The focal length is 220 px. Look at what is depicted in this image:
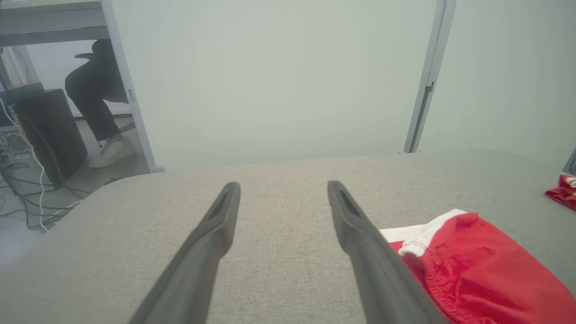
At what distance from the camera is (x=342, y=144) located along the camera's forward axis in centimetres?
84.9

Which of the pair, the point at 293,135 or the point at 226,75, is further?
the point at 293,135

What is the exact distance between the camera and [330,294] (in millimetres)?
223

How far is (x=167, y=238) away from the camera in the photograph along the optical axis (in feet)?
0.943

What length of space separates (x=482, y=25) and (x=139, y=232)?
1.125 metres

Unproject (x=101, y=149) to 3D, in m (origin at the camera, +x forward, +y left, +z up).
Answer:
(1.470, 1.282, 0.154)

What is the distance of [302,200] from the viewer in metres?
0.356

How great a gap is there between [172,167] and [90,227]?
51.2 centimetres

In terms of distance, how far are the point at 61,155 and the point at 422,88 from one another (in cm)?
179.5

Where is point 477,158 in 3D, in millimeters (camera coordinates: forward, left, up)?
(522, -461, 33)

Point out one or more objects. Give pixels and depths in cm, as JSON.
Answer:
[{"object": "garment", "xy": [481, 270], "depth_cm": 19.8}]

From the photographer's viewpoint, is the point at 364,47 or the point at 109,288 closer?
the point at 109,288

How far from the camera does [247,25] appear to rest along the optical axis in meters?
0.635

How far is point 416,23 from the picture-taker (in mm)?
688

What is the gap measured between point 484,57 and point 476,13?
0.158 metres

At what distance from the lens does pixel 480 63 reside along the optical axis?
769 millimetres

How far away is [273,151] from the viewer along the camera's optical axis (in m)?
0.827

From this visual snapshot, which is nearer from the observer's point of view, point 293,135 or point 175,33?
point 175,33
